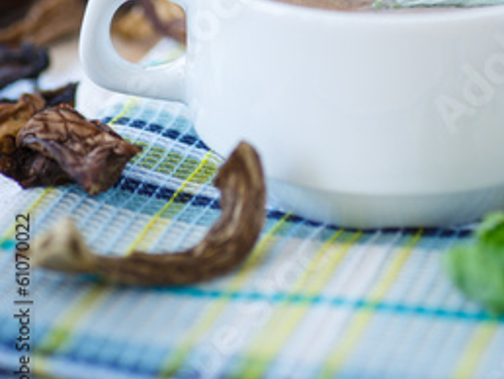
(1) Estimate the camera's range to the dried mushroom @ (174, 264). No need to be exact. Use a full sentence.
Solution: The dried mushroom @ (174, 264) sits 0.54 meters from the camera.
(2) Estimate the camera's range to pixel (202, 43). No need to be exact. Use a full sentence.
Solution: Pixel (202, 43) sits 0.57 meters from the camera.
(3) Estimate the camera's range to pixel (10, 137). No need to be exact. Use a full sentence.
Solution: Pixel (10, 137) sits 0.59 meters from the camera.
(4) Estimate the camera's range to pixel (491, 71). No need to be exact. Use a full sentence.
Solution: Pixel (491, 71) sits 0.54 meters from the camera.
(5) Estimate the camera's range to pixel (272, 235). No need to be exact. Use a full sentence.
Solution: Pixel (272, 235) sits 0.56 meters from the camera.
